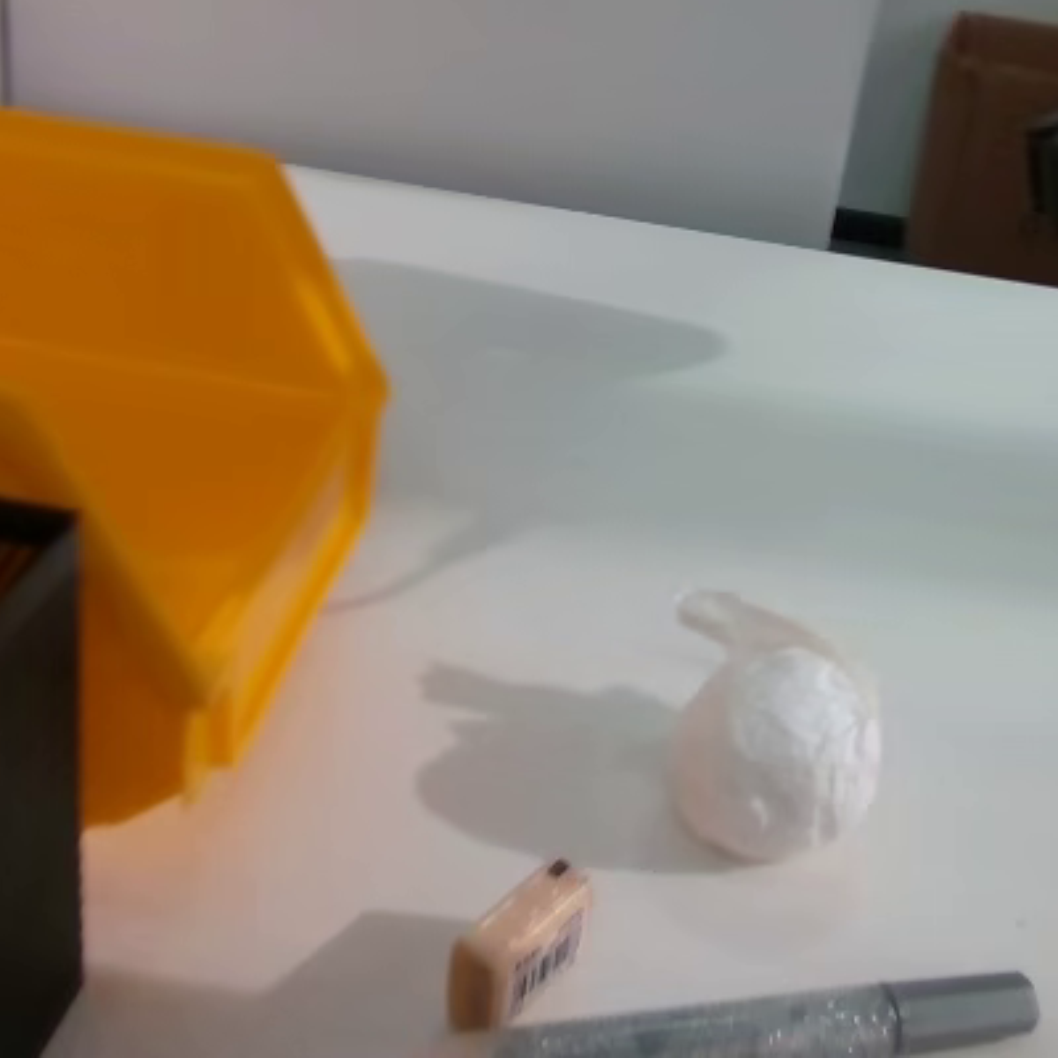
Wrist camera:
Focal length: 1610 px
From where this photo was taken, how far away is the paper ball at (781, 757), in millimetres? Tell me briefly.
The paper ball at (781, 757) appears at a camera distance of 363 millimetres.
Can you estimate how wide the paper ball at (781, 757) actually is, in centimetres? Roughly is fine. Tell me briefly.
The span of the paper ball at (781, 757) from edge to edge is 5 centimetres.
